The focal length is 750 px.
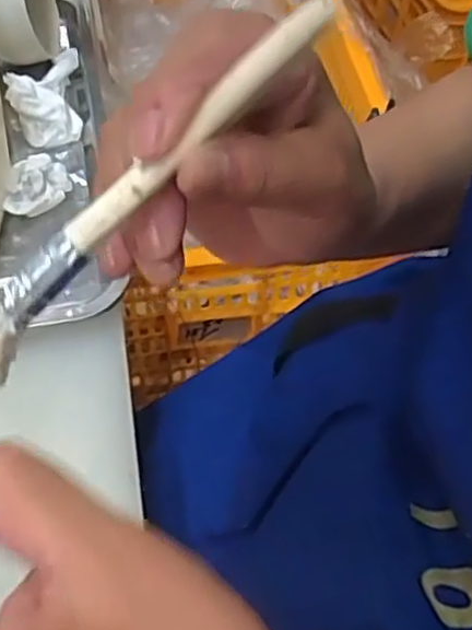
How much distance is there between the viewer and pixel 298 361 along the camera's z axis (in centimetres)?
50.8

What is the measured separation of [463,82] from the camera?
0.411m

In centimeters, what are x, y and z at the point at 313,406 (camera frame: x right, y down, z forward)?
(4.2, 5.1, 46.5)

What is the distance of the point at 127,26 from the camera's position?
3.208 ft

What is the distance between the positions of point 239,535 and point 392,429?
15.0cm

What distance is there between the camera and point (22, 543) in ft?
0.564

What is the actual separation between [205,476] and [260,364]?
8.7 centimetres

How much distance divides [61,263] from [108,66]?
2.380 feet

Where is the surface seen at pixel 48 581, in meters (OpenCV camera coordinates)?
(-0.042, 0.058, 0.171)

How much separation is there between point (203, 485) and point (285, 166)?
1.184ft

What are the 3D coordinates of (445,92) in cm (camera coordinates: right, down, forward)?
(10.9, -12.0, 40.8)

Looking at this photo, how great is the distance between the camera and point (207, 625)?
0.587 ft

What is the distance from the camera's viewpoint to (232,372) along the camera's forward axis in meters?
0.604

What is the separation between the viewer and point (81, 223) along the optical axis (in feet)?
0.638

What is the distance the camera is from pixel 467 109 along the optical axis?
0.386m

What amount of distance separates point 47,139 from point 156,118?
1.489ft

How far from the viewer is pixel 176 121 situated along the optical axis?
196mm
